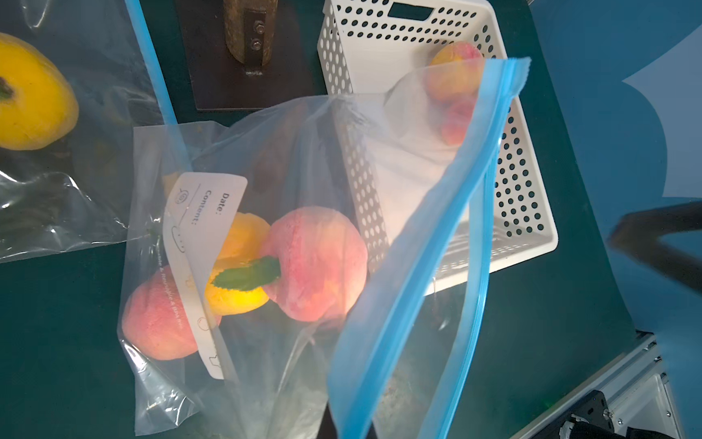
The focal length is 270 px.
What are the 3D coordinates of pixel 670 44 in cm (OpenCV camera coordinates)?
(49.1, -25.1, 44.5)

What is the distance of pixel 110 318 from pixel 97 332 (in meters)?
0.014

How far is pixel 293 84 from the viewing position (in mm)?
339

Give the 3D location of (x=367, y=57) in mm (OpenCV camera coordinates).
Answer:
(23, -211, 392)

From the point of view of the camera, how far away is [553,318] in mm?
452

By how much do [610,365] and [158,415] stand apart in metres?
0.688

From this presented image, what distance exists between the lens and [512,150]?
1.298ft

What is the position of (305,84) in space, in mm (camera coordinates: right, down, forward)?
(-58, -156, 346)

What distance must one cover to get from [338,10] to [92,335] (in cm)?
37.3

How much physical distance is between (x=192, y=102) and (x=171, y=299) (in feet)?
0.649

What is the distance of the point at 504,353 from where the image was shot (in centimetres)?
39.9

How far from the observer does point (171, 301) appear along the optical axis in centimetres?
20.4

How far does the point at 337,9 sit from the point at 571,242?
528mm

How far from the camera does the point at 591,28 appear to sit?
1.693 feet

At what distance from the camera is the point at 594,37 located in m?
0.515

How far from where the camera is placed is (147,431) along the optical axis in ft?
0.751

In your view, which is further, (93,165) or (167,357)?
(93,165)

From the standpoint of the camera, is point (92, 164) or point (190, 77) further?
point (190, 77)

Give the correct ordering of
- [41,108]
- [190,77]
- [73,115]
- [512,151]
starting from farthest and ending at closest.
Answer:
[512,151] > [190,77] > [73,115] > [41,108]

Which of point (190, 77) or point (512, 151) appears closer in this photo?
point (190, 77)

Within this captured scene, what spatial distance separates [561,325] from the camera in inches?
17.95

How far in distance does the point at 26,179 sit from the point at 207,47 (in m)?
0.202

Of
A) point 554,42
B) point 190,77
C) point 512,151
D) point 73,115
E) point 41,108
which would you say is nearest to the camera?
point 41,108
